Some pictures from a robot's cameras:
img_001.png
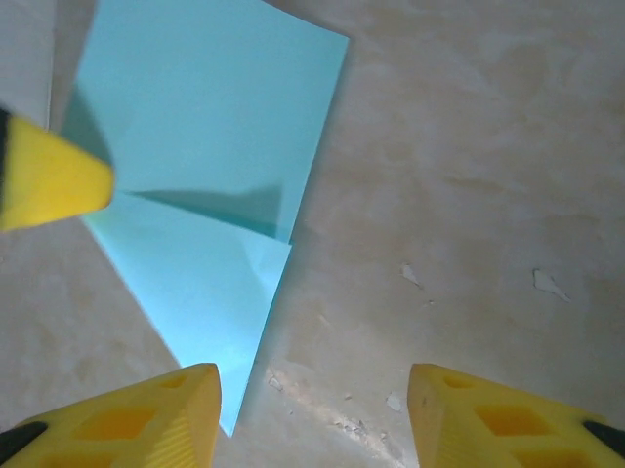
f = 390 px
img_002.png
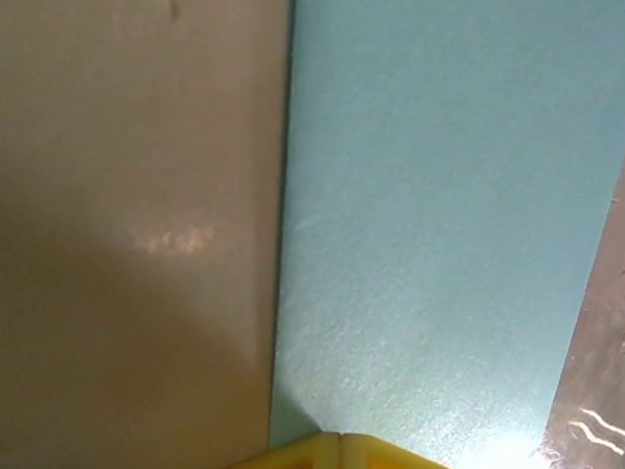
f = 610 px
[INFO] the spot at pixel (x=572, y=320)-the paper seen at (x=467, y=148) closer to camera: The paper seen at (x=467, y=148)
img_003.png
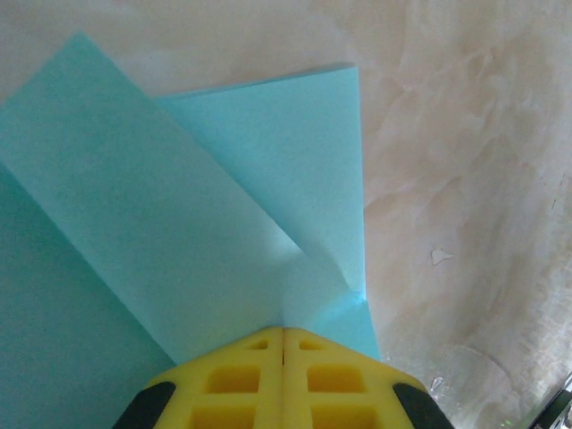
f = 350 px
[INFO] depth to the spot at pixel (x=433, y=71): 10.3cm
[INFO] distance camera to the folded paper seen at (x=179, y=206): 6.7cm
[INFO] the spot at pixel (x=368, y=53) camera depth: 8.6cm
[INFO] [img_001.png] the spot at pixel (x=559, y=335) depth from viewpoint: 14.6cm
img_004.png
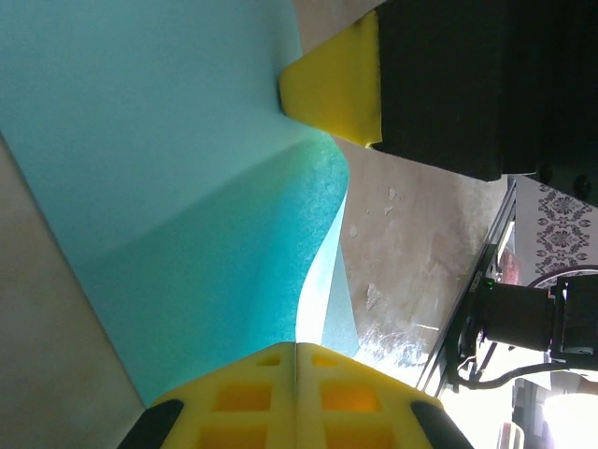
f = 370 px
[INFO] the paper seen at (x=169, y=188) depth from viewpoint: 9.4cm
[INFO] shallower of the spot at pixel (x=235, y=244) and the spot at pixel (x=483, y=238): The spot at pixel (x=235, y=244)
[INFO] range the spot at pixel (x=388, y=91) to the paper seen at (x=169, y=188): 6.3cm
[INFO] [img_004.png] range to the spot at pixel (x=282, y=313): 13.1cm
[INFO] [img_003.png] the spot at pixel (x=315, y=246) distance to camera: 9.2cm
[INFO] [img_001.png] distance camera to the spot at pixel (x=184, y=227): 16.3cm
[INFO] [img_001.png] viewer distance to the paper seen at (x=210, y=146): 16.9cm
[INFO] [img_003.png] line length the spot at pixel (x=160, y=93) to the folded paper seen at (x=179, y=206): 2.1cm
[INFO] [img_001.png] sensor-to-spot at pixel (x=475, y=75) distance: 16.6cm
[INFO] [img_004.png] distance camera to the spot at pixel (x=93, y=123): 7.8cm
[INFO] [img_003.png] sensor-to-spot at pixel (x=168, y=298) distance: 7.1cm
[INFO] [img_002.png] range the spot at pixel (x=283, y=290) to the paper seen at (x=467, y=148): 3.7cm
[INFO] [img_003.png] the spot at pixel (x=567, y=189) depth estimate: 20.4cm
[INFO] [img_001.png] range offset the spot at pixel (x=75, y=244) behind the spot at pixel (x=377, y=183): 5.8cm
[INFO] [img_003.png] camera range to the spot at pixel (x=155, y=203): 6.4cm
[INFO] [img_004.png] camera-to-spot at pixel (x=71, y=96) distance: 7.4cm
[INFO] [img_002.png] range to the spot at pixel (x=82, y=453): 6.2cm
